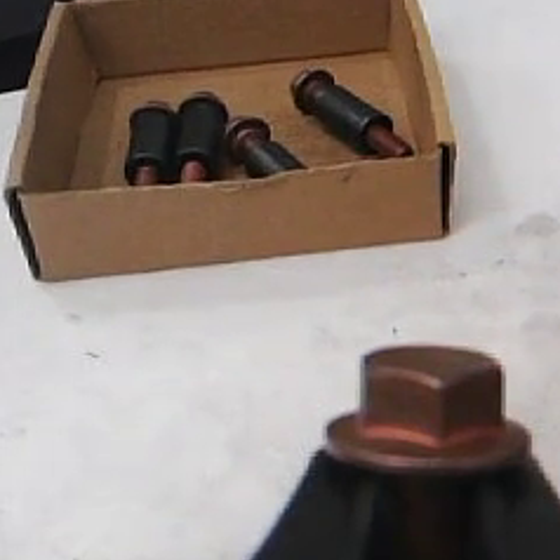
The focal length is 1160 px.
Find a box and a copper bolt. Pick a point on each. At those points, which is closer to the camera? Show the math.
Box: pixel (224, 212), depth ≈ 40.1 cm
Copper bolt: pixel (431, 405), depth ≈ 10.9 cm
Depths: 10.9 < 40.1
Closer: copper bolt
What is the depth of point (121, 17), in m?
0.521
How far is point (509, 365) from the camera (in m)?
0.366
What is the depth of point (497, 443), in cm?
11.2
